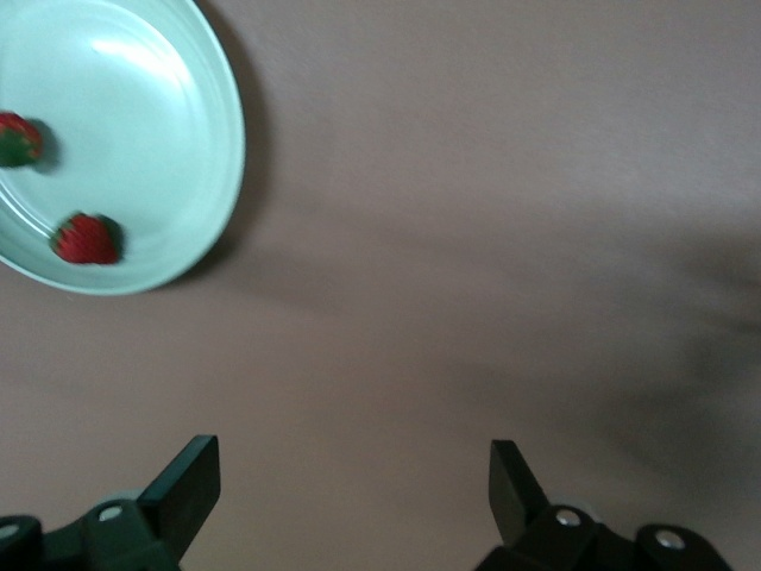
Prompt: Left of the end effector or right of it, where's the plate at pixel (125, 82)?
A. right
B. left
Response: B

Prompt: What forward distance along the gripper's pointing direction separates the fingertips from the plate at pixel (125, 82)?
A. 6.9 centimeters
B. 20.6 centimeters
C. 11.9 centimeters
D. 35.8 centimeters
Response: C

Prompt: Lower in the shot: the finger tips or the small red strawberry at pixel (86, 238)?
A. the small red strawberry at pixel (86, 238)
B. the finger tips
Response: B

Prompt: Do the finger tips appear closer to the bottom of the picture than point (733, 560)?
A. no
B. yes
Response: A

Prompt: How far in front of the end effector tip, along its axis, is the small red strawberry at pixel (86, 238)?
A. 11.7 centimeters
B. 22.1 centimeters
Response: A

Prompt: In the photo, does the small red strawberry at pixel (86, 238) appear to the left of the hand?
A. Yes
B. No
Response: A

